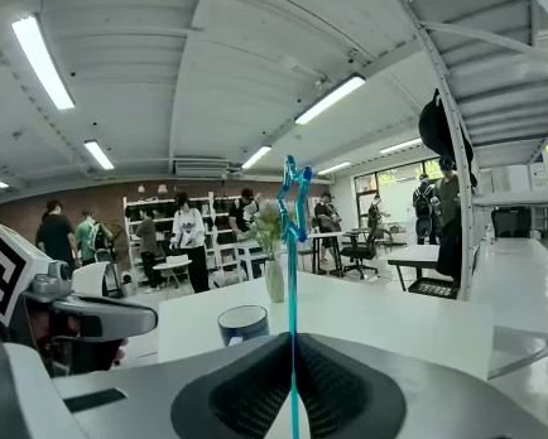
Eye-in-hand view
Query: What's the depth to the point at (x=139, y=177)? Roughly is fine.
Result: ~441 centimeters
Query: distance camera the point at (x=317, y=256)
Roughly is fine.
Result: ~358 centimeters
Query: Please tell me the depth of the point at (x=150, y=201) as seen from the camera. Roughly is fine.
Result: ~432 centimeters
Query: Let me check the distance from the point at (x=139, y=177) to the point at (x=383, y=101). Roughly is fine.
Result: ~573 centimeters
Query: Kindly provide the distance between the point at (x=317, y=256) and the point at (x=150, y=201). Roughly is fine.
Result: ~410 centimeters
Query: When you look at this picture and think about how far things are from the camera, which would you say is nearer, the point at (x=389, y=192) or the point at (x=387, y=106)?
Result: the point at (x=387, y=106)
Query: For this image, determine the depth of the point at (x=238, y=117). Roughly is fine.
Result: ~344 centimeters
